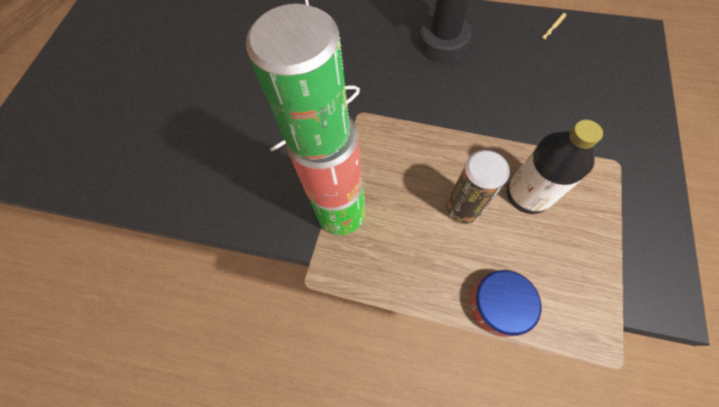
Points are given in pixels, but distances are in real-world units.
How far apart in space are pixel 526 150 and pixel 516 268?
0.662 feet

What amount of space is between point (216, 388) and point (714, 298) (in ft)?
5.921

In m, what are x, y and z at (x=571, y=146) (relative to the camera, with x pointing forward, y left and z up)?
(0.422, -0.248, 0.067)

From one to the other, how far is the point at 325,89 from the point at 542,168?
1.050ft

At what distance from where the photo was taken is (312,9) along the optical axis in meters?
0.260

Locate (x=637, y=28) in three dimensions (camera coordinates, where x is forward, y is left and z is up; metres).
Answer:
(0.688, -0.529, 0.334)

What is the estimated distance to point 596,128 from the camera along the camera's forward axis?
1.338 feet

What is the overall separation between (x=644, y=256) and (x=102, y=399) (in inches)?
63.71

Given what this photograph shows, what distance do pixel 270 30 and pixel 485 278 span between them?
15.60 inches

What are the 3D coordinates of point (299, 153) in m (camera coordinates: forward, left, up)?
(0.342, 0.057, 0.048)

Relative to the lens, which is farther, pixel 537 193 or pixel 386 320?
pixel 386 320

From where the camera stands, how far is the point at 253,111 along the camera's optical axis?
0.649 metres

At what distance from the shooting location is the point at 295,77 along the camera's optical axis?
0.245 m

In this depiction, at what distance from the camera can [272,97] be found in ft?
0.895

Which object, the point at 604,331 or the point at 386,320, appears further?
the point at 386,320

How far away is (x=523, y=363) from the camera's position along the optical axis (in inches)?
49.16

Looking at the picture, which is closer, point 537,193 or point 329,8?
point 537,193

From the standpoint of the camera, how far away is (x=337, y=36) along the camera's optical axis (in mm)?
252

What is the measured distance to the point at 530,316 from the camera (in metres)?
0.463

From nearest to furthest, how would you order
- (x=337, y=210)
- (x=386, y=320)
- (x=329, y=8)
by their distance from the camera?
(x=337, y=210) < (x=329, y=8) < (x=386, y=320)

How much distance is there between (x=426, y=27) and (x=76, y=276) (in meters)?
1.584

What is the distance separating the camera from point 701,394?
1192mm

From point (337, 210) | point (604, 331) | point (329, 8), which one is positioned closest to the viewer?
point (337, 210)
